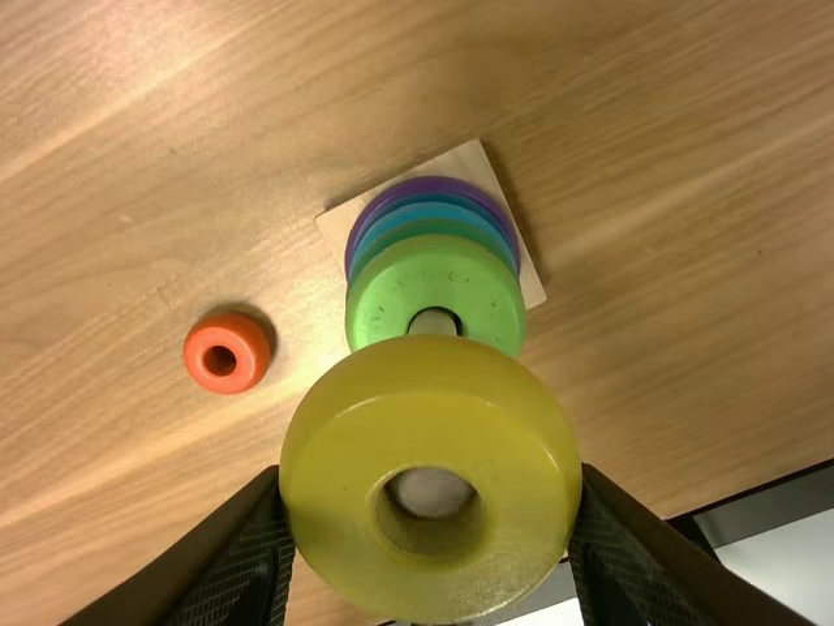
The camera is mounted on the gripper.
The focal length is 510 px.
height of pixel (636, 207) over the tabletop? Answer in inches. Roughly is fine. 0 inches
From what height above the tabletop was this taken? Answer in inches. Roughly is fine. 10 inches
